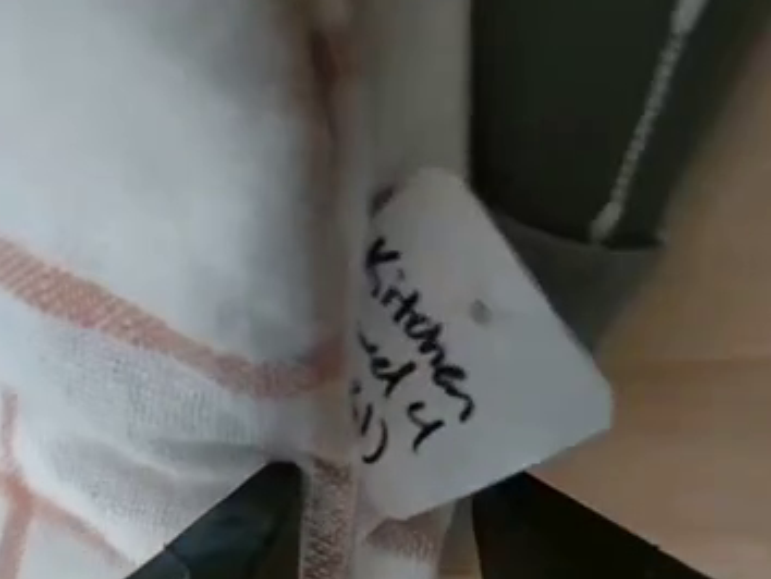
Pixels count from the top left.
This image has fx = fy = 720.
Give the distance from the end effector fingertips to the white towel at (x=336, y=530).
Answer: 11mm away.
